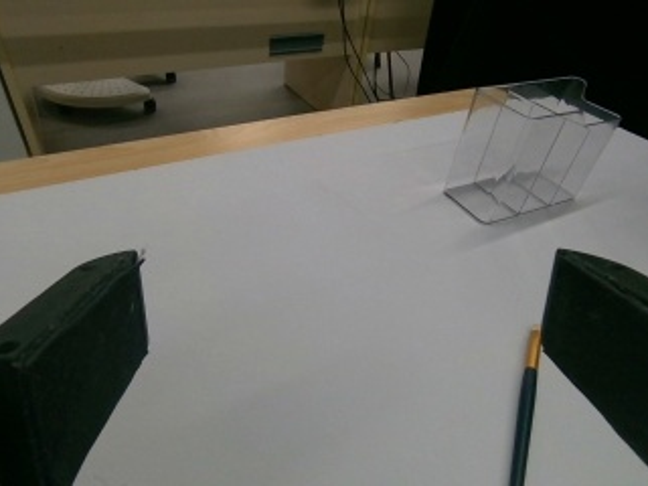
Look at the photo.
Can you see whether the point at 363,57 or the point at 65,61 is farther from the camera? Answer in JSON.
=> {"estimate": "point at 363,57"}
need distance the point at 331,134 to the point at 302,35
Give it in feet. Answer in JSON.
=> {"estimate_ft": 3.9}
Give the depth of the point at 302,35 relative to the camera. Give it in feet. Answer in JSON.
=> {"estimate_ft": 5.0}
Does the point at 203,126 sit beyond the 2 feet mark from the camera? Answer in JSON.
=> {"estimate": true}
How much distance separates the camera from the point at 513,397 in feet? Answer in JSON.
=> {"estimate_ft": 0.9}
